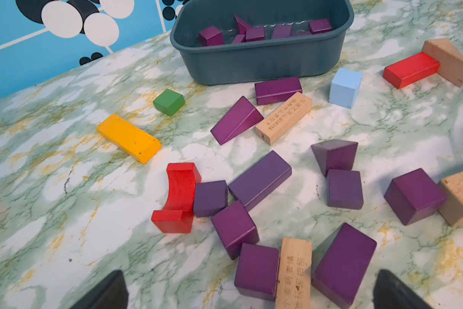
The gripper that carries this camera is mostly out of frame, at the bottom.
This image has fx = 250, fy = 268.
Question: How should I move — left/right, up/down — so the gripper aims at the light-blue cube (cm)?
Answer: right 12.1; up 1.0

Question: In which direction and by how much should the end effector translate sideways to align with the red arch block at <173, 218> (cm)?
Answer: left 6.3

Question: Still short of the yellow bar at <140, 145> after the jaws advance 8.7 centimeters straight ahead? Reply YES or NO.
Answer: YES

Question: how much to nudge the hand left or right for the yellow bar at <140, 145>
In cm, please.
Answer: left 12.3

